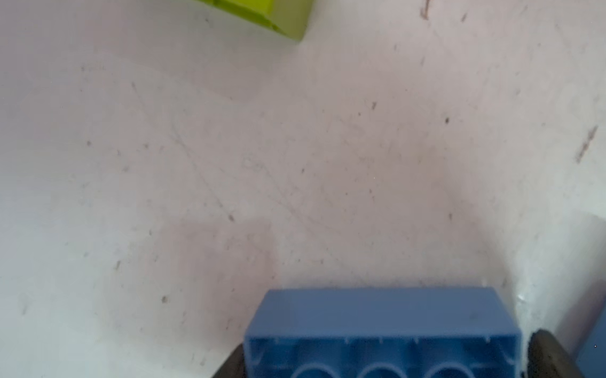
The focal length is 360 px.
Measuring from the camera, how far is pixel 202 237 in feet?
0.36

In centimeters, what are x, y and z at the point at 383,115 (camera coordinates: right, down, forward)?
(2.2, -1.8, 9.3)

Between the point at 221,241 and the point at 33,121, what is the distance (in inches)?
2.36

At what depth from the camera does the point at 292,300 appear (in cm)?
10.2

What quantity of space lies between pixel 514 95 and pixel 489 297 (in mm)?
51

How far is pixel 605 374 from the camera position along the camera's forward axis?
0.09 metres

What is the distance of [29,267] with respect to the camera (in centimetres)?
12.3

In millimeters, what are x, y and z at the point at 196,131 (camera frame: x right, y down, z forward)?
(-28, -15, 104)

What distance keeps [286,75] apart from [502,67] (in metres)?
0.06

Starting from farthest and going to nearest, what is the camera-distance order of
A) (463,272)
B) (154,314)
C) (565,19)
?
(154,314) → (463,272) → (565,19)

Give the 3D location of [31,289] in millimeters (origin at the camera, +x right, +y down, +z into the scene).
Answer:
(-79, 27, 125)

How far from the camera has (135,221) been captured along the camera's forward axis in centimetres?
11.4

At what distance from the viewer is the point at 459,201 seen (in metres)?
0.09

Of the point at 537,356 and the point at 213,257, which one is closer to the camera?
the point at 537,356

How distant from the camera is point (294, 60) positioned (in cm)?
9.4

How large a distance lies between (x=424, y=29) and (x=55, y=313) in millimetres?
133

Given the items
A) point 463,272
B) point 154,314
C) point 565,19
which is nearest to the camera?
point 565,19

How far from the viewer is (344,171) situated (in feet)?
0.32

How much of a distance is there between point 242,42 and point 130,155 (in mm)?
44

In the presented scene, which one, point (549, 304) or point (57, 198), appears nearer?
point (549, 304)

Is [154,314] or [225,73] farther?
[154,314]

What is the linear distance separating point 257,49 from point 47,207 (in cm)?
7.5

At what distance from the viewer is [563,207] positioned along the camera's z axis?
8.9 centimetres
